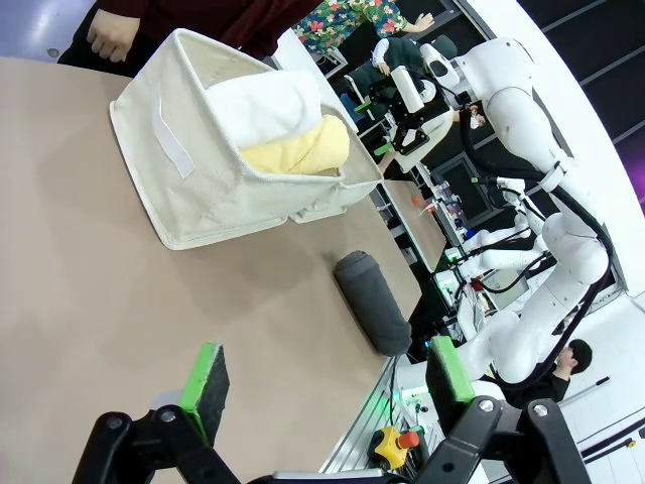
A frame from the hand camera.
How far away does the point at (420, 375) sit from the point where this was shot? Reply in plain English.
0.97 m or so.
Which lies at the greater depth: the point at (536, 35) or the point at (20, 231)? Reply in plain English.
The point at (536, 35) is more distant.
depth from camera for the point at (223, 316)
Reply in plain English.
It's 0.40 m away.
